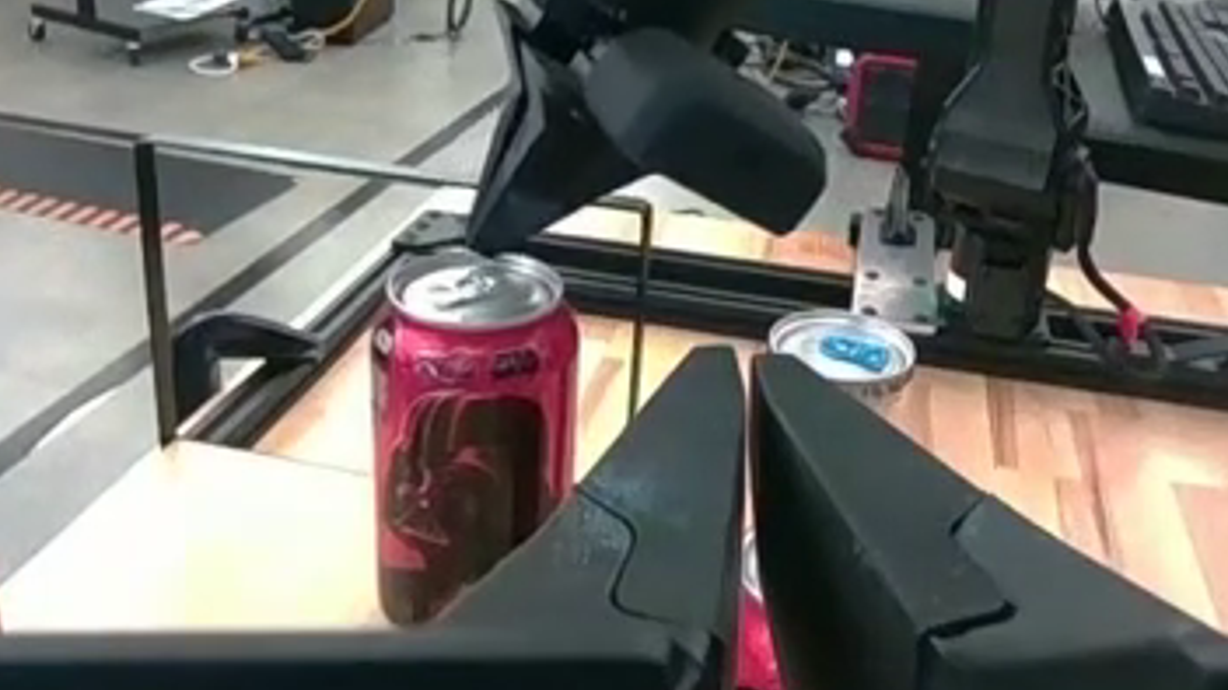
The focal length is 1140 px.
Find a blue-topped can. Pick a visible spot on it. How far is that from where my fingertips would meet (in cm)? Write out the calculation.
Where the fingertips would meet: at (748, 397), depth ≈ 11.0 cm
Blue-topped can: at (855, 348), depth ≈ 40.7 cm
Forward = object depth − fingertip depth = 40.7 − 11.0 = 29.7 cm
Right of the fingertips ≈ 6.6 cm
Down from the fingertips ≈ 3.4 cm
Distance = √(forward² + right² + down²) = √(29.7² + 6.6² + 3.4²) = 30.6 cm
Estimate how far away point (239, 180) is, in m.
3.05
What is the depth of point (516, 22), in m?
0.37
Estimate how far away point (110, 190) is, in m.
2.96
